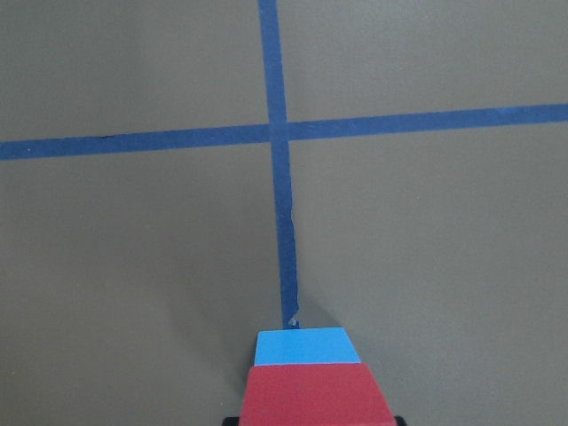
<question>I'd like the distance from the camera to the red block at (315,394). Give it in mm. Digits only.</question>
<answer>149</answer>
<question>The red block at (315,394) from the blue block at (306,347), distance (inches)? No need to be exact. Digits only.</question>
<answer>2</answer>
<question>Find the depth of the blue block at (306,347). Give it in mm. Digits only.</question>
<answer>199</answer>
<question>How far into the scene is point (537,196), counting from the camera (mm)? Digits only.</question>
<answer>230</answer>
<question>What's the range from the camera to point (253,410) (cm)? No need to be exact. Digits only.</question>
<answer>14</answer>
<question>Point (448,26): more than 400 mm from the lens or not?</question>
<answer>No.</answer>
